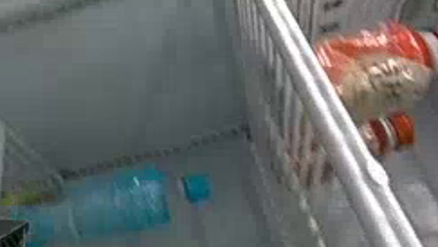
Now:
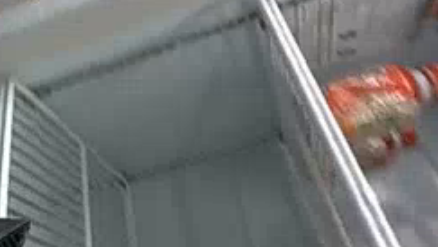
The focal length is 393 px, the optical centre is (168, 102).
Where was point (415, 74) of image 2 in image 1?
[425, 36]
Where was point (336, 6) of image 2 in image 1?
out of view
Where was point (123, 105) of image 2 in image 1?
[52, 77]
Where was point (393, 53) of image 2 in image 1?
hidden
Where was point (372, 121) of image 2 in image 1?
[368, 91]
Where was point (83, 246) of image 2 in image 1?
out of view
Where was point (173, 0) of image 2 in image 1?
out of view
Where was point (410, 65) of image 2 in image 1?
hidden
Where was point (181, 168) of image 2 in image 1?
[130, 169]
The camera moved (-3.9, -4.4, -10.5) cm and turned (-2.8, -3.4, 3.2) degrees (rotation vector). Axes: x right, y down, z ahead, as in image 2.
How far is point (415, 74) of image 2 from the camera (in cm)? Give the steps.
Same point in image 1: (425, 36)
Lens distortion: small
Without the rotation = (425, 36) rotated by (2.8, 3.4, -3.2) degrees = (458, -3)
Shift in y = -3 - 74 = -77 px
Pixels from centre = -3 - 102 = -105 px
Depth = (focal length * move down - pixels from centre * move ahead) / shift = (393 * (-4.4) - (-105) * (-10.5)) / (-77) = (-1729.2 - 1102.5) / (-77) = -2831.7 / (-77) = 36.8 cm
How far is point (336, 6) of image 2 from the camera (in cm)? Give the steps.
Same point in image 1: out of view, so can't triangulate
Estimated depth ≈ 44.1 cm
